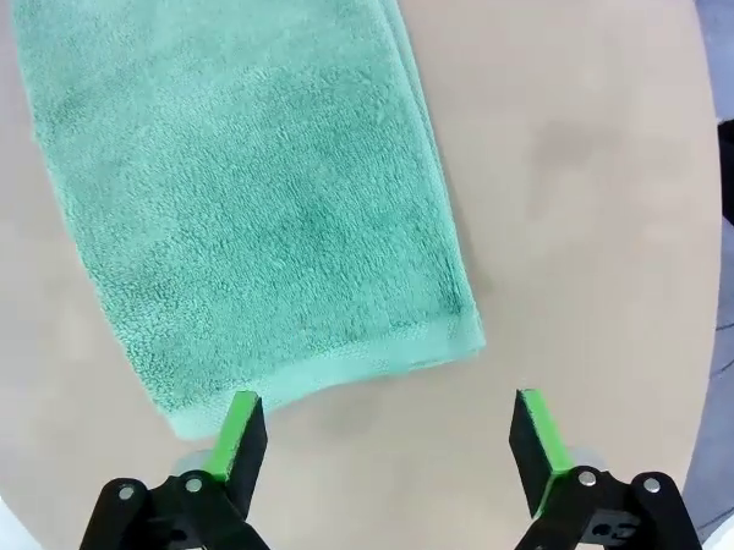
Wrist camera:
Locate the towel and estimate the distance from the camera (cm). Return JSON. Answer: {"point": [241, 197], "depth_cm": 18.7}
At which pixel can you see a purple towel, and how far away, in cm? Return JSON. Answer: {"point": null, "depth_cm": null}
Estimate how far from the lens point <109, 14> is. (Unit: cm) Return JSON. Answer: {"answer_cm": 15.7}
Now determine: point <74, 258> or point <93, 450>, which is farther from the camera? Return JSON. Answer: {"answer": "point <93, 450>"}
